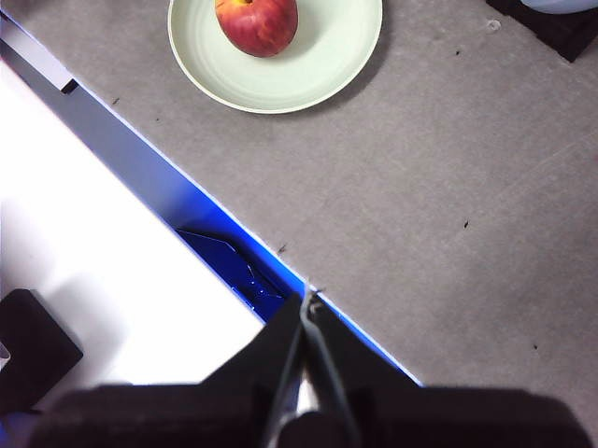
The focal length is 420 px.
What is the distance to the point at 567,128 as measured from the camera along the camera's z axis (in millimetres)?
380

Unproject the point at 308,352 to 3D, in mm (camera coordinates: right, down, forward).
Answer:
(1, 34, 110)

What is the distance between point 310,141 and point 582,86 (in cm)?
25.4

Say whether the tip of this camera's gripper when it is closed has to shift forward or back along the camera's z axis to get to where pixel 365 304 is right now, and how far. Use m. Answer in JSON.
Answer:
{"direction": "forward", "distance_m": 0.227}

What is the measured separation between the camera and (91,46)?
1.383 feet

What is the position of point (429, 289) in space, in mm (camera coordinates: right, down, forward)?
(105, 57, 360)

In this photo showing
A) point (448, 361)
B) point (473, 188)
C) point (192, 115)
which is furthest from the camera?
point (192, 115)

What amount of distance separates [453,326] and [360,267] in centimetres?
9.1

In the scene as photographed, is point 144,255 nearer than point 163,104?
Yes

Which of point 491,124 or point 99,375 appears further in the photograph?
point 491,124

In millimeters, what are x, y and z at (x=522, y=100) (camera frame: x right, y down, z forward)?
(198, -112, 387)

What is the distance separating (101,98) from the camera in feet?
1.346

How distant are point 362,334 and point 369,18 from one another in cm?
28.9

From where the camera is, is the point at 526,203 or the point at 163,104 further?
the point at 163,104

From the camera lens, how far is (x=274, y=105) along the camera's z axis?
38.6 centimetres

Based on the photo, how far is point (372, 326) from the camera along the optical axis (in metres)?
0.357

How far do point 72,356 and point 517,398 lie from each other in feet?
1.282

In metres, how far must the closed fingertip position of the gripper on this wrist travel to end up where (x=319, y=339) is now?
0.036

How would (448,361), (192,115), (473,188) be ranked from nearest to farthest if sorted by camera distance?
(448,361), (473,188), (192,115)

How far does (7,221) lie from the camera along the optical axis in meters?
0.390

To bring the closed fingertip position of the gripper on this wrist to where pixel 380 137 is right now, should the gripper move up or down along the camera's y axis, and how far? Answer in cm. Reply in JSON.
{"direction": "up", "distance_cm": 10.5}

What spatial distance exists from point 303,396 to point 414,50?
0.363 metres

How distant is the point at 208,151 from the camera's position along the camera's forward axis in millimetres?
395

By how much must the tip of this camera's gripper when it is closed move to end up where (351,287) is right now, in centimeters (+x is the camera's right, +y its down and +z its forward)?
(3.9, 3.1, 23.0)

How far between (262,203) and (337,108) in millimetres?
115

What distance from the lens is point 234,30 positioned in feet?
1.171

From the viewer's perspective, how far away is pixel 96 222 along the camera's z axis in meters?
0.386
